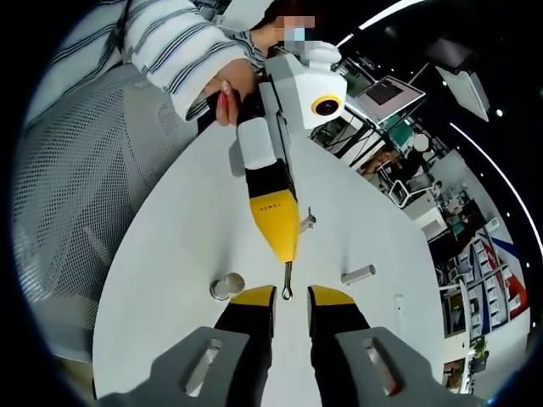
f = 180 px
In the depth comparison of the spot at pixel [198, 166] and the spot at pixel [330, 196], the closer one is the spot at pixel [198, 166].
Of the spot at pixel [286, 214] and the spot at pixel [409, 310], the one sitting further away is the spot at pixel [409, 310].
The extra depth of the spot at pixel [406, 327] over the spot at pixel [145, 221] is 5.8 inches.
Measured from the camera, the spot at pixel [282, 227] is 4.2 inches away.
The distance of the spot at pixel [145, 221] from the spot at pixel [406, 327] is about 24.8 inches.
Measured point to point, the spot at pixel [286, 214] and the spot at pixel [330, 196] are 13.8 inches apart.
